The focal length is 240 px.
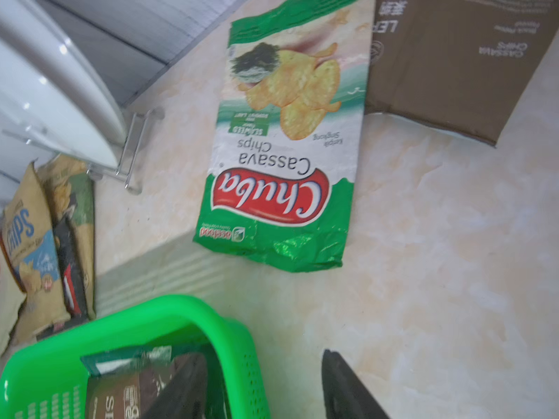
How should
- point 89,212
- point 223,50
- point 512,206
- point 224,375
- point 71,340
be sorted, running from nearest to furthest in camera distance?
point 224,375 < point 512,206 < point 71,340 < point 223,50 < point 89,212

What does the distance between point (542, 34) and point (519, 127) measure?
2.36 inches

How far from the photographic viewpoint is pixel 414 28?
218 mm

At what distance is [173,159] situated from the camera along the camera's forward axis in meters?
0.339

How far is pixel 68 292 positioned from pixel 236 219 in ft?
1.136

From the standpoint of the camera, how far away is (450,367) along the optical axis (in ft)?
0.622

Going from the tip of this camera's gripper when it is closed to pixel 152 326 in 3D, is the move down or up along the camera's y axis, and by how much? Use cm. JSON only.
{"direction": "down", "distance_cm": 4.8}

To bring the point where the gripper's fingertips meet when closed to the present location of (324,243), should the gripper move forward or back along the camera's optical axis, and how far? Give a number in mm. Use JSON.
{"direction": "forward", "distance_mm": 131}

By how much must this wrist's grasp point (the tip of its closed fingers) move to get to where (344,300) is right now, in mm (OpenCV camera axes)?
(67, 25, 133)

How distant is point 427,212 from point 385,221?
0.033m

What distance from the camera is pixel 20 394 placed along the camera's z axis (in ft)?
0.882

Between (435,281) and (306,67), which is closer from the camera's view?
(435,281)

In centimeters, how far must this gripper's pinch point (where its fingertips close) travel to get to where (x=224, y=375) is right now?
9.1

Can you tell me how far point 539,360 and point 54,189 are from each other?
2.175 ft

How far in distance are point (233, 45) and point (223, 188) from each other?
179mm

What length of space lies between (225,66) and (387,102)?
22.2 centimetres

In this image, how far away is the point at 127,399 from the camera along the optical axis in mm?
247

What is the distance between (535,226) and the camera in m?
0.188

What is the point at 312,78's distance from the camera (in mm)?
253

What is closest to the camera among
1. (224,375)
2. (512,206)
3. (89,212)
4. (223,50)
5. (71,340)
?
(224,375)

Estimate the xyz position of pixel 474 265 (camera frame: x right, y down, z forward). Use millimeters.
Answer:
(155, 42, 196)

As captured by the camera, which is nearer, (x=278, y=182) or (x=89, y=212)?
(x=278, y=182)

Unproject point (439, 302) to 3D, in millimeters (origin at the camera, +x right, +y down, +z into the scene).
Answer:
(131, 72, 199)

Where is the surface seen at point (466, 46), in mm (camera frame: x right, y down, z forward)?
(147, -119, 203)

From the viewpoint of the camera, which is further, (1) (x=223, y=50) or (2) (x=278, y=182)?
(1) (x=223, y=50)

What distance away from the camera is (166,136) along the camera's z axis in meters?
0.351

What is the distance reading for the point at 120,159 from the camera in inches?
12.08
